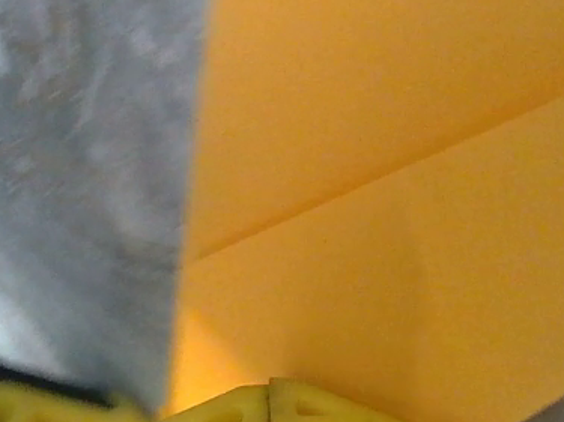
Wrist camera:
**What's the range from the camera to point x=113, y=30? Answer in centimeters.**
12.6 centimeters.

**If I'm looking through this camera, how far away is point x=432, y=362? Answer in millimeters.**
81 millimeters.

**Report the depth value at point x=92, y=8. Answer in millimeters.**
130 millimeters.

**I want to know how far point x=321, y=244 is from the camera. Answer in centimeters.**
9.0 centimeters.

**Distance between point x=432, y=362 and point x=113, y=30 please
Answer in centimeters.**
9.4 centimeters.

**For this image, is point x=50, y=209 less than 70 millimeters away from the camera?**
No.

